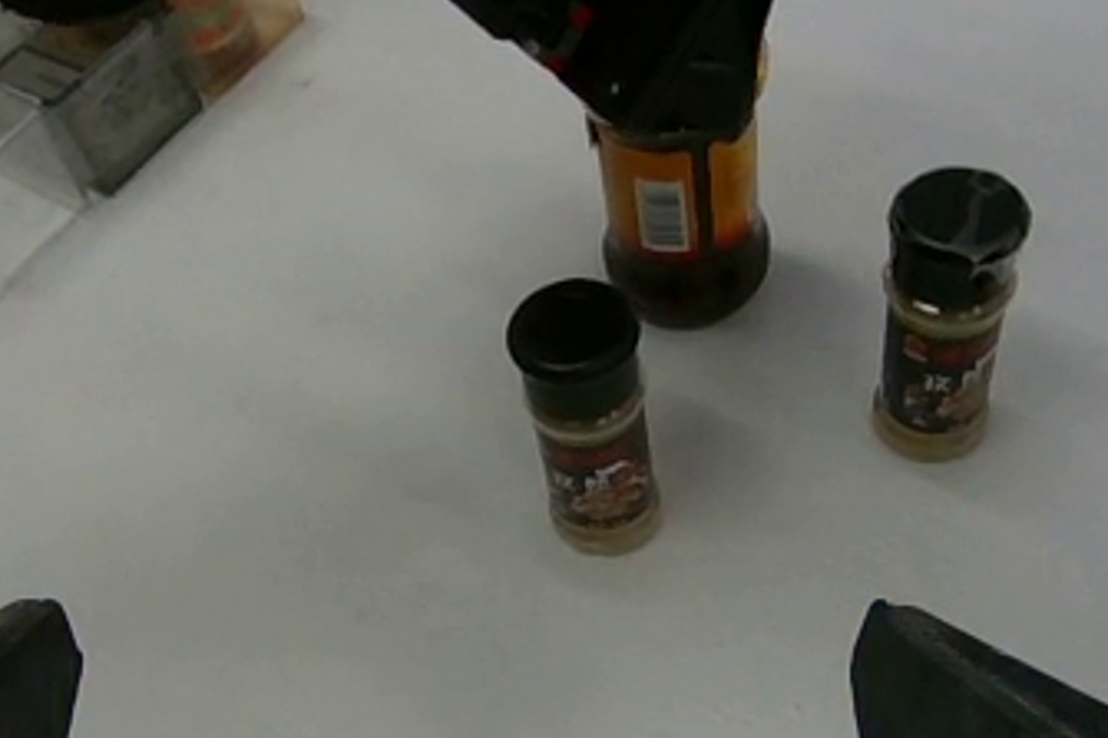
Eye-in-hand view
The photo places the small black-capped spice jar near (573, 332) at a depth of 39.3 centimetres.
Edge to edge, the small black-capped spice jar near (573, 332) spans 3.4 centimetres.
